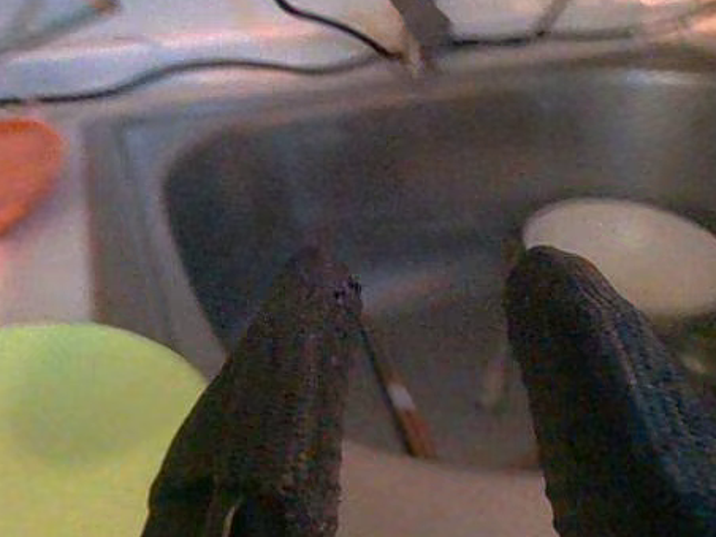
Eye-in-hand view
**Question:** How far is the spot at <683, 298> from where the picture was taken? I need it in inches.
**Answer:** approx. 19.0 inches

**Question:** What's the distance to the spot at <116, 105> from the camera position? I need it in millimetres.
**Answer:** approx. 459 millimetres

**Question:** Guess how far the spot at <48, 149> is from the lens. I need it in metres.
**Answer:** approx. 0.346 metres

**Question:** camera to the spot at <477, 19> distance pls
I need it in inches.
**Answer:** approx. 22.9 inches

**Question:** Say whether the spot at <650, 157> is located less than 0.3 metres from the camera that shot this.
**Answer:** no

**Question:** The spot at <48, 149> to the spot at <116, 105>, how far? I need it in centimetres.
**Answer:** approx. 12.5 centimetres

